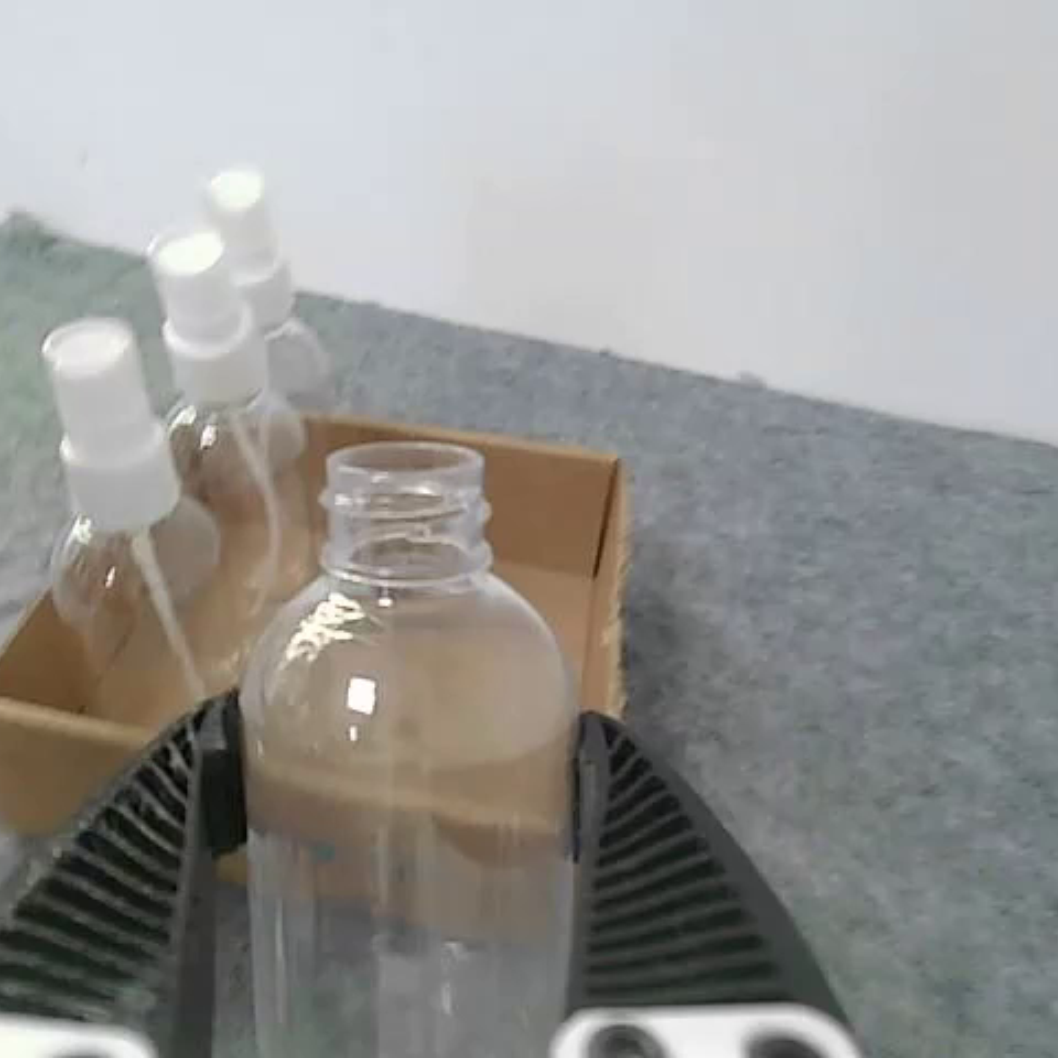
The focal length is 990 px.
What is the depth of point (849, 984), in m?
0.254
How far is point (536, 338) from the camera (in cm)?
50.0
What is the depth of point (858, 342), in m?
0.446
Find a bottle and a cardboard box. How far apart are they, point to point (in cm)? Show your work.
Bottle: pixel (408, 688), depth ≈ 11.3 cm
Cardboard box: pixel (45, 750), depth ≈ 24.4 cm
Difference in the image plane ≈ 9.8 cm
Depth difference = 24.4 − 11.3 = 13.1 cm
Total distance = √(difference in the image plane² + depth difference²) = √(9.8² + 13.1²) = 16.4 cm
